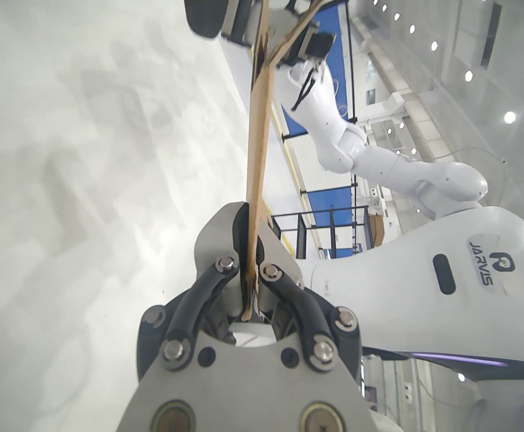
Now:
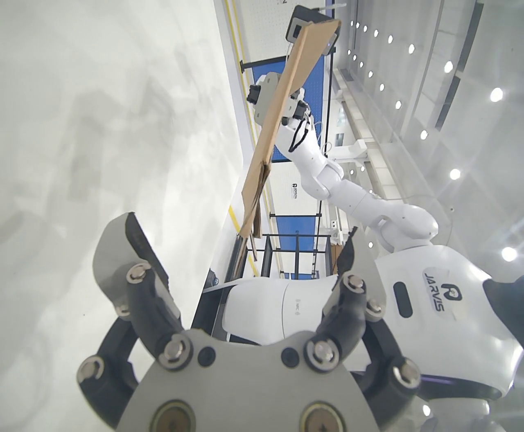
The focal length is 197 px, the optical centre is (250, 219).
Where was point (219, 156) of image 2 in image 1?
[227, 142]
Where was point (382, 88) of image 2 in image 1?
[413, 30]
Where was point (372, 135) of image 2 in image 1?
[408, 85]
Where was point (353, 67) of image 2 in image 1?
[376, 12]
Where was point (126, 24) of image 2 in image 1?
[96, 32]
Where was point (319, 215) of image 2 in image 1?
[355, 185]
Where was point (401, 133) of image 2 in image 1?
[442, 78]
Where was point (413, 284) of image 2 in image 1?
[456, 256]
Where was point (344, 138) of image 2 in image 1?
[376, 94]
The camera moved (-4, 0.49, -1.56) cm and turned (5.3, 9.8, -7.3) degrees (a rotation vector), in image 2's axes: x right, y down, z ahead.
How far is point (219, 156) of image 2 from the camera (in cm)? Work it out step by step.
Same point in image 1: (227, 142)
Lens distortion: small
Without the rotation = (227, 142) rotated by (-5.3, -9.8, 7.3) degrees = (202, 156)
Disparity in x = 202 - 219 = -17 px
Pixels from centre = 202 - 250 = -48 px
Depth = (focal length · move right - pixels from centre · move ahead) / disparity = (197 · (-4) - (-48) · (-1.56)) / (-17) = (-788 - 74.88) / (-17) = -862.88 / (-17) = 50.8 cm
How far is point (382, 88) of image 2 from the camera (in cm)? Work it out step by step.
Same point in image 1: (413, 30)
Lens distortion: too large to triangulate
Estimated depth ≈ 491.2 cm
